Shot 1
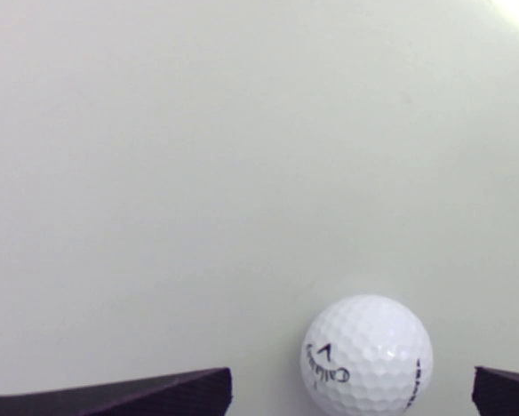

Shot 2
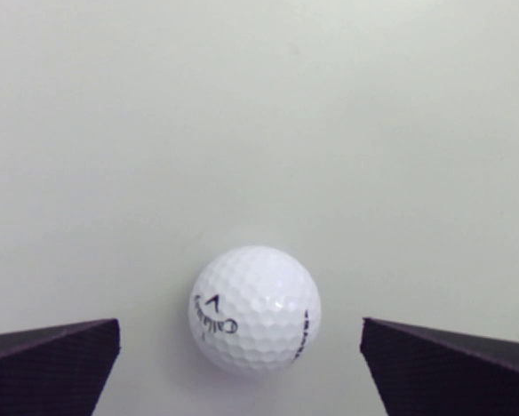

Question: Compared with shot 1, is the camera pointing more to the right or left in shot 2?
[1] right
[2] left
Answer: 1

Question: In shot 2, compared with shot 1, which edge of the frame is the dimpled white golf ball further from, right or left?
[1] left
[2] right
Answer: 2

